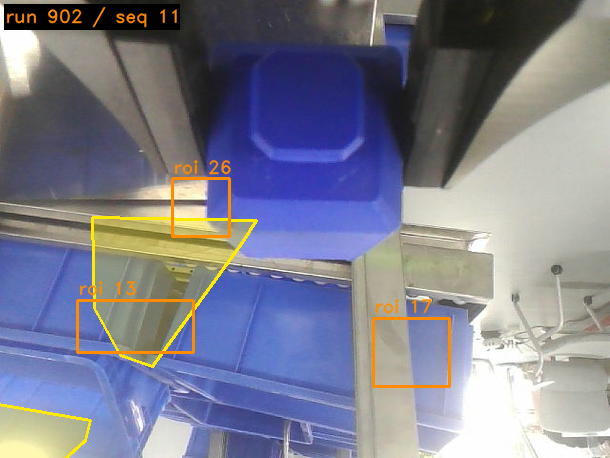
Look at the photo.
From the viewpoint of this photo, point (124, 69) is 8 centimeters away.
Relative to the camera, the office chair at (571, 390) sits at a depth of 260 centimeters.
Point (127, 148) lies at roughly 54 centimeters from the camera.
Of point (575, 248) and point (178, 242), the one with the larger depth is point (575, 248).
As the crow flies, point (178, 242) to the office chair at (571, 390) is 263 centimeters.
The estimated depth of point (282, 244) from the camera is 11 centimeters.
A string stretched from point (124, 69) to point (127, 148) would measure 51 centimeters.
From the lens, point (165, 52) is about 7 centimeters away.
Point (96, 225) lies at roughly 68 centimeters from the camera.
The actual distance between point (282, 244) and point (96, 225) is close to 65 centimeters.
